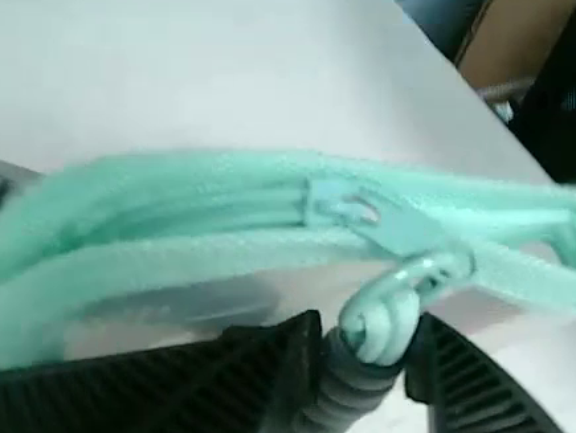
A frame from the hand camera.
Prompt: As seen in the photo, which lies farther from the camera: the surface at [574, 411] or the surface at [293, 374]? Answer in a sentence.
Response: That's the surface at [574, 411].

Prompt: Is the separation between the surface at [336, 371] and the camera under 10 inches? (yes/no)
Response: yes

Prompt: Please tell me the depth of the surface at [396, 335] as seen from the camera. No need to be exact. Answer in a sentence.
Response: Its depth is about 4 inches.

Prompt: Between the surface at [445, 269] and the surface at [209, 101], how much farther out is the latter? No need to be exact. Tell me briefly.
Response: Roughly 11 inches farther from the camera.

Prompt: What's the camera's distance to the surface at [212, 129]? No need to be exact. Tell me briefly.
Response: Depth: 15 inches.

